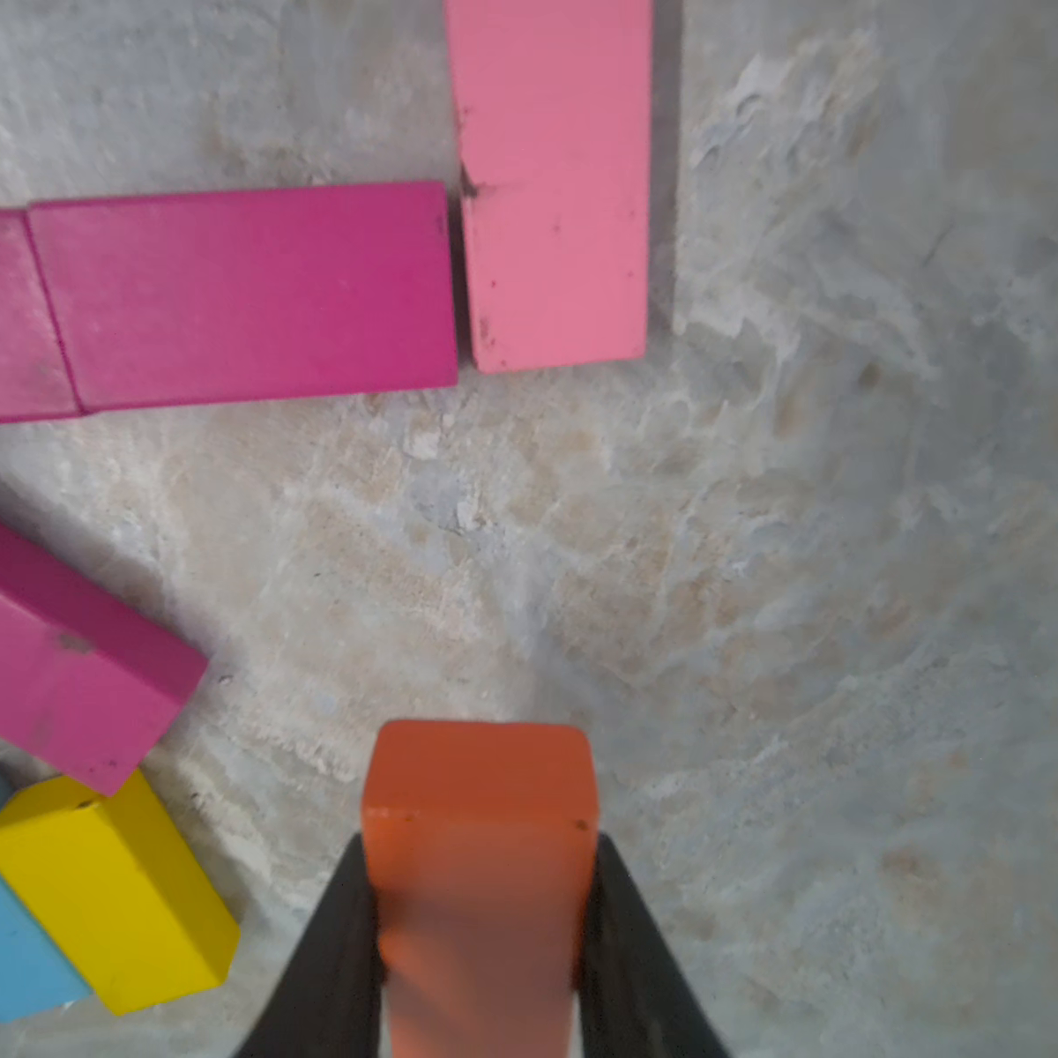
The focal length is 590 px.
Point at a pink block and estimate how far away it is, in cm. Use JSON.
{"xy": [554, 184], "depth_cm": 9.4}
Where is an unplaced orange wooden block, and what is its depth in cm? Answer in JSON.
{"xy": [480, 779], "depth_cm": 7.6}
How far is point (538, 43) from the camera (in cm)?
8.8
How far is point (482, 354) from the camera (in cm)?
10.2
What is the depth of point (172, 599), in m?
0.13
